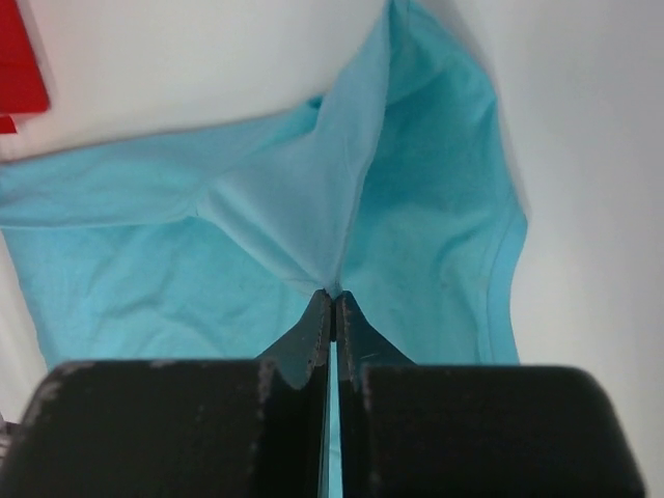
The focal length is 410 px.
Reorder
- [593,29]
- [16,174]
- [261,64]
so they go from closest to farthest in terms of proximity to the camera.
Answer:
[593,29] → [261,64] → [16,174]

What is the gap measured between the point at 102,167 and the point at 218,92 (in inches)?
6.78

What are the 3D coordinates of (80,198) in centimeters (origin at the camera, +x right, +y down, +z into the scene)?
(-28.9, -7.0, 44.3)

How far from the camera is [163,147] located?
1.236ft

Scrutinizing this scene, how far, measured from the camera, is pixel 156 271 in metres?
0.42

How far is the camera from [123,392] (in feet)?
0.12

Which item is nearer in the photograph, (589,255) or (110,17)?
(589,255)

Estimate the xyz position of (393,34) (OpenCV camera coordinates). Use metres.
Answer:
(0.040, -0.149, 0.255)

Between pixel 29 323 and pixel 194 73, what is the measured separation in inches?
18.57

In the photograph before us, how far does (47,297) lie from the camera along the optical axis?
1.722ft

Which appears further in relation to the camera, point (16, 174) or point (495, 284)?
point (16, 174)

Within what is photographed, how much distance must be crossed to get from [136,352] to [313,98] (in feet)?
1.22

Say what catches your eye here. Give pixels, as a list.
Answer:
- peak (337, 265)

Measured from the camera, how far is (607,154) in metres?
0.24

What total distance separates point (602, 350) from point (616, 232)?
0.278 feet

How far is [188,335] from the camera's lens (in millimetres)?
428

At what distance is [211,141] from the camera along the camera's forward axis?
353 mm

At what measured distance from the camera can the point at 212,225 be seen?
37.4 cm
